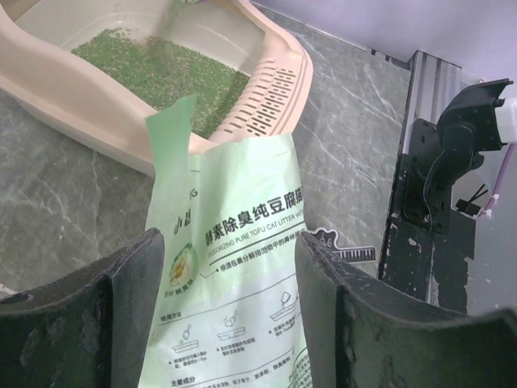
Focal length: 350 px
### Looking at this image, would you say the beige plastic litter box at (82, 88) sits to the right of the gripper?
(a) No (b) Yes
(a) No

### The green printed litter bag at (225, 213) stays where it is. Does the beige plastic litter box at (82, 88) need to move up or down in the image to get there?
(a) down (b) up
(a) down

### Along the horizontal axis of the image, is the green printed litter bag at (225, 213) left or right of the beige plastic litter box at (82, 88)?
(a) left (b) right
(b) right

